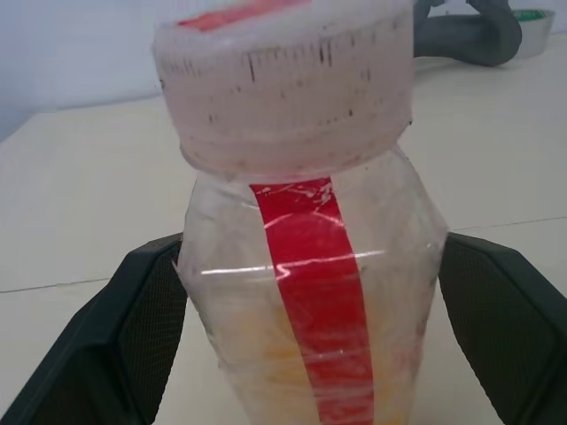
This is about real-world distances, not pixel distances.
range the point at 472,351 to the point at 343,320 = 3.4 centimeters
range the point at 470,26 to the point at 510,21 = 4.2 centimeters
the point at 488,387 distance from viewpoint = 7.3 centimeters
depth of the point at 343,320 = 6.8 centimeters
the point at 474,350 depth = 7.6 centimeters
the point at 510,21 camera distance = 40.3 centimeters
the point at 488,387 to the point at 345,408 straight line = 3.3 centimeters
farther from viewpoint the point at 470,26 vs the point at 472,351 = The point at 470,26
